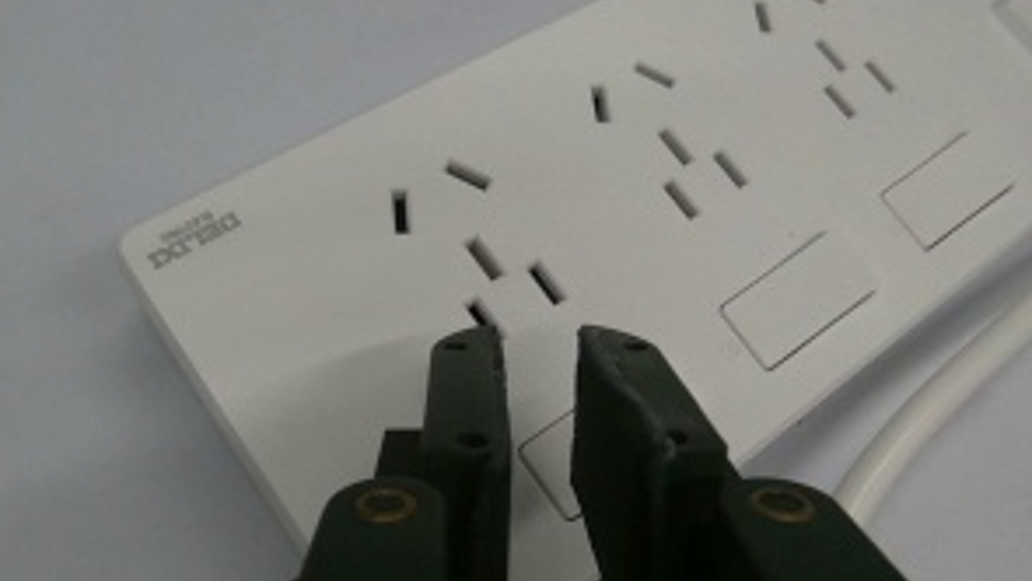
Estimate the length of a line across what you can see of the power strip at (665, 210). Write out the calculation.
True span ≈ 8.5 cm
Opposite edges: (528, 35), (815, 401)
Span in the image = √((815 - 528)² + (401 - 35)²) = 465 px
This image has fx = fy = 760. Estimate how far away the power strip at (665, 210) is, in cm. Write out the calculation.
Depth = focal length · true span / span in the image = 760 · 8.5 / 465 = 13.9 cm
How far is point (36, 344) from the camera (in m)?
0.136
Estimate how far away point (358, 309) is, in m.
0.121
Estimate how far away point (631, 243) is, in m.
0.133
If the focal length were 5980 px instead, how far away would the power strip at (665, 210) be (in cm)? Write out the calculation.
Depth = focal length · true span / span in the image = 5980 · 8.5 / 465 = 109.3 cm
